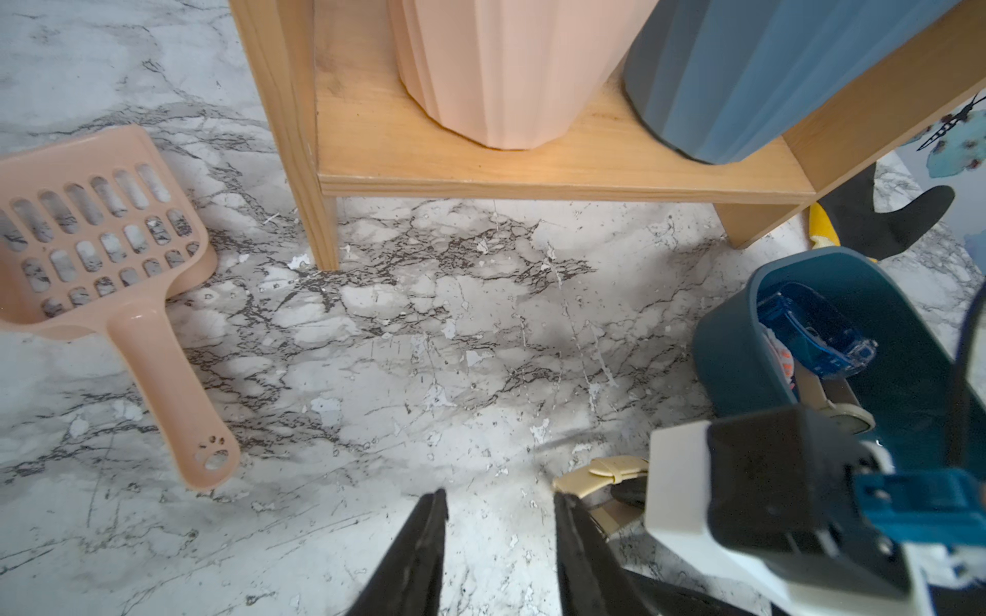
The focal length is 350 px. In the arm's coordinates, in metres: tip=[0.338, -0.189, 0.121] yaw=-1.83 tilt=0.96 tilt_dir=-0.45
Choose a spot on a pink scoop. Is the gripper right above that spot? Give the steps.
Pink scoop: pixel (107, 240)
Going straight down, the gripper lands at: (445, 504)
Error right in the image ≈ -0.191 m
Error up in the image ≈ 0.120 m
Image right, in the arm's axes = (cos(yaw), sin(yaw)) = (cos(-1.83), sin(-1.83)) = (-0.256, -0.967)
Image up, in the arm's axes = (-sin(yaw), cos(yaw)) = (0.967, -0.256)
Move = error right * image right + error up * image up = -0.191 * (-0.256, -0.967) + 0.120 * (0.967, -0.256) = (0.165, 0.154) m
New position = tip + move = (0.338, -0.189) + (0.165, 0.154) = (0.503, -0.035) m
Distance to move = sqrt(0.165^2 + 0.154^2) = 0.226 m
Lined up (within 0.02 m)? 0.226 >= 0.02, so no
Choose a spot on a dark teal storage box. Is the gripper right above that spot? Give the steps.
Dark teal storage box: pixel (725, 341)
Going straight down, the gripper lands at: (445, 504)
Error right in the image ≈ 0.176 m
Error up in the image ≈ 0.091 m
Image right, in the arm's axes = (cos(yaw), sin(yaw)) = (cos(-1.83), sin(-1.83)) = (-0.256, -0.967)
Image up, in the arm's axes = (-sin(yaw), cos(yaw)) = (0.967, -0.256)
Move = error right * image right + error up * image up = 0.176 * (-0.256, -0.967) + 0.091 * (0.967, -0.256) = (0.043, -0.193) m
New position = tip + move = (0.338, -0.189) + (0.043, -0.193) = (0.381, -0.382) m
Distance to move = sqrt(0.043^2 + (-0.193)^2) = 0.198 m
Lined up (within 0.02 m)? 0.198 >= 0.02, so no
